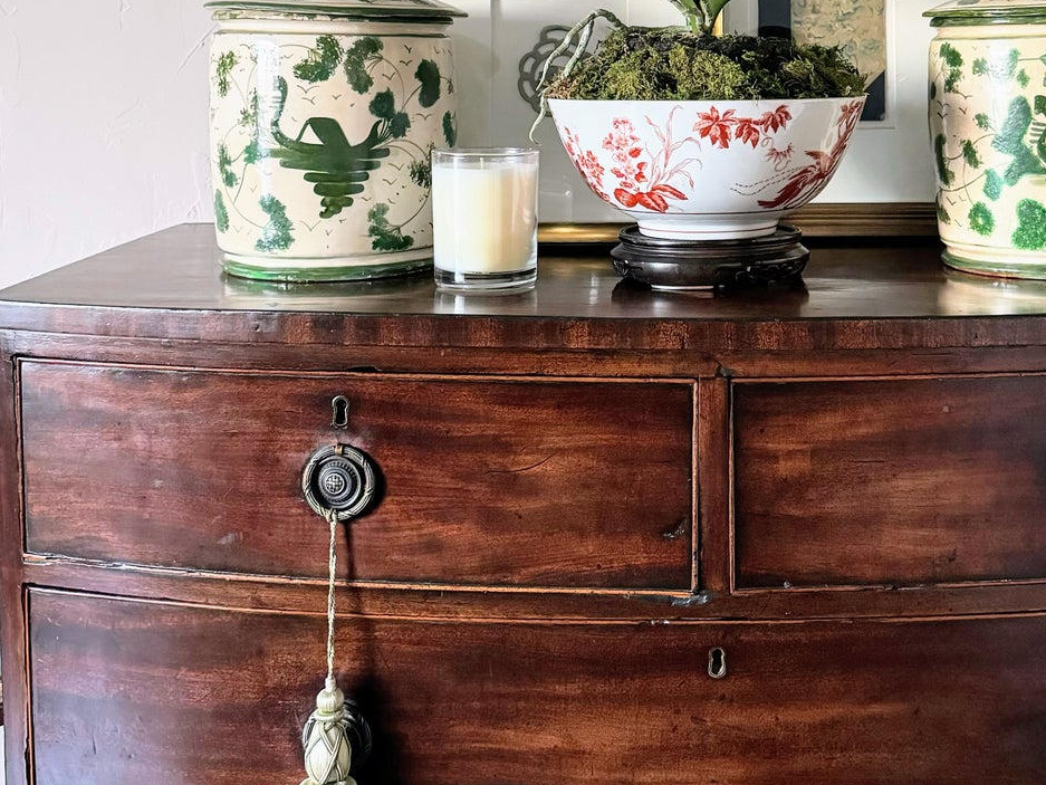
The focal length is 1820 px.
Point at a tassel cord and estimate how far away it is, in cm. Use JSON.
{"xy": [332, 599], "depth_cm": 124.5}
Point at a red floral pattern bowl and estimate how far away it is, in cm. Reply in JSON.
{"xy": [706, 160], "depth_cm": 131.5}
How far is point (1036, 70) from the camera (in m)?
1.350
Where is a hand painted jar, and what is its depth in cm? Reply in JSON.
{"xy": [328, 125], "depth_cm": 136.1}
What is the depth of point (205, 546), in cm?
127.3
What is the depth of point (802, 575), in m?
1.255
